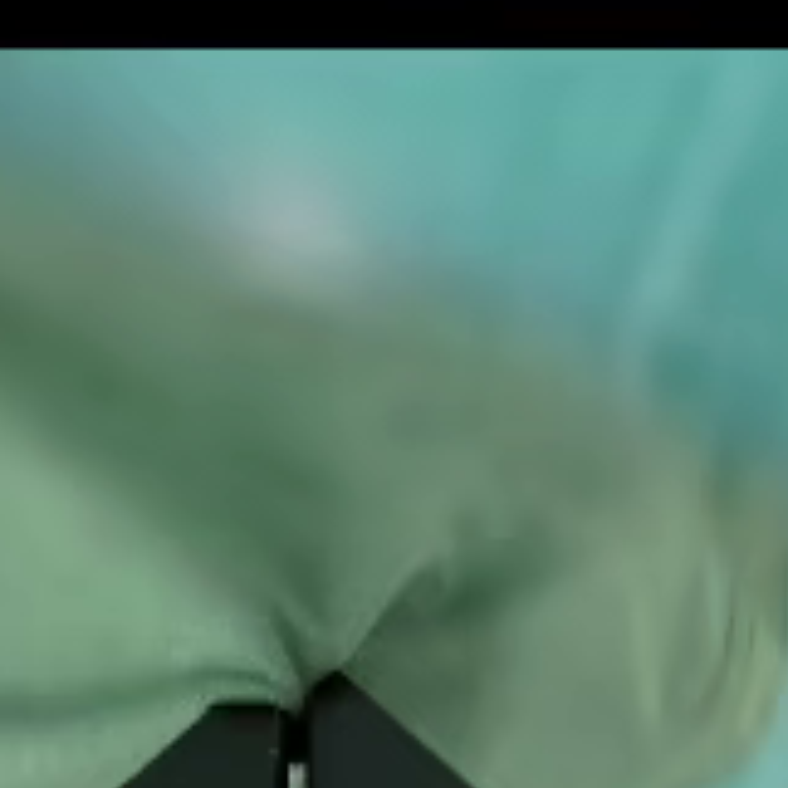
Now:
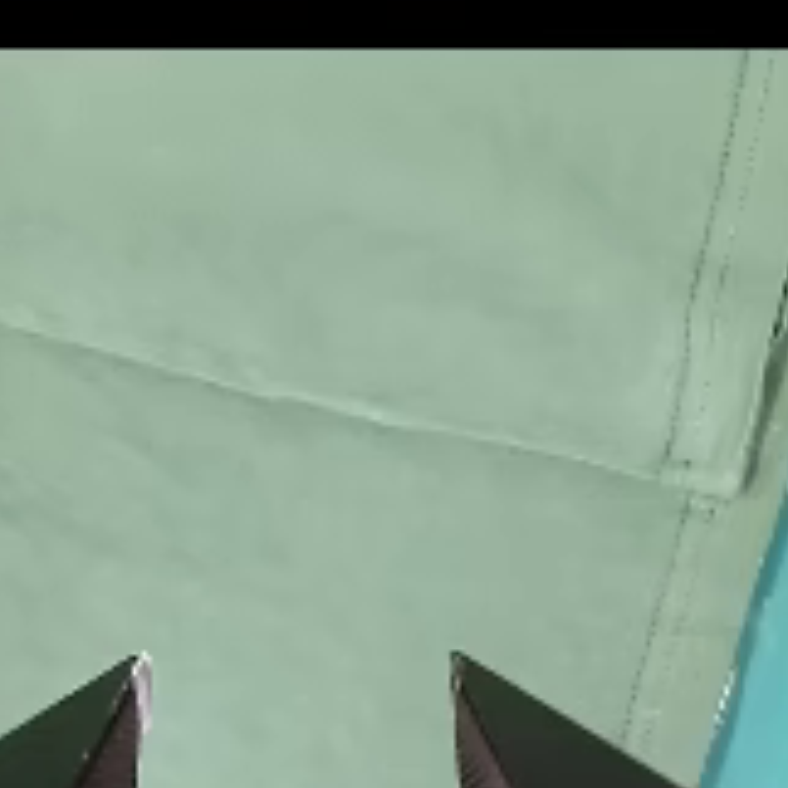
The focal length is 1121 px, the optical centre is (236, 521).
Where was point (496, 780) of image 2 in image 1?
on the gripper
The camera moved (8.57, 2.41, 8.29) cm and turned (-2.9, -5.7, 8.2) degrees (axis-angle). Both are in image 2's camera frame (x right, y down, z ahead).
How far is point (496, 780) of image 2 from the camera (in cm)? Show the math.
Match in image 1: it moves with the camera, so can't triangulate
Depth ≈ 15.2 cm
